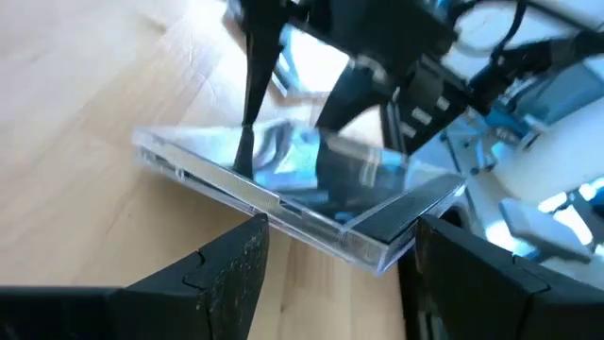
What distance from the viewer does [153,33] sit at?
0.24 metres

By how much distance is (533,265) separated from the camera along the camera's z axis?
0.215 feet

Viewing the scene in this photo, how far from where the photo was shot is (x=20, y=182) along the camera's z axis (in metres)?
0.14

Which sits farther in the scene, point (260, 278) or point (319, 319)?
point (319, 319)

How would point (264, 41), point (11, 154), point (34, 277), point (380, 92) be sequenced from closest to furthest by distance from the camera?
point (34, 277), point (11, 154), point (264, 41), point (380, 92)

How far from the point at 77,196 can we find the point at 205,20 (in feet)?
0.73

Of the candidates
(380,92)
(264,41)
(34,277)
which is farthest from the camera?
(380,92)

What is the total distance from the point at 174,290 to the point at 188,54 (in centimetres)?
24.2

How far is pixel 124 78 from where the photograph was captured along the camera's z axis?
20.2 cm

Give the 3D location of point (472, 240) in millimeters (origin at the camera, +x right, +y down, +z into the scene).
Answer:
(44, 18, 79)

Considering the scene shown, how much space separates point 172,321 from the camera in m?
0.05

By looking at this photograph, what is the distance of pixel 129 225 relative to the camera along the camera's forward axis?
0.15 metres

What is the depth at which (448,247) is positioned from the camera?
80 millimetres

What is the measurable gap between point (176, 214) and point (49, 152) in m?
0.07

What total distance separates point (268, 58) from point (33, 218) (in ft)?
0.47

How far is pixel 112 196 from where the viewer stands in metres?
0.15

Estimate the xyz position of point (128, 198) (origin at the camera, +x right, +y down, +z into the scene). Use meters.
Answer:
(-0.091, 0.013, 0.157)

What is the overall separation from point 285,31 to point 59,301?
17.7 cm

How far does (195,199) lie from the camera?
17.8cm

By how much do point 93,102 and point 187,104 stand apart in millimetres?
57

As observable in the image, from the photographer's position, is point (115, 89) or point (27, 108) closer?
point (27, 108)

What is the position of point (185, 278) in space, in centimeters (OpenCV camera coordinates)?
(-2.4, 2.1, 6.1)

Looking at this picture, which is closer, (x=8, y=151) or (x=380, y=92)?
(x=8, y=151)
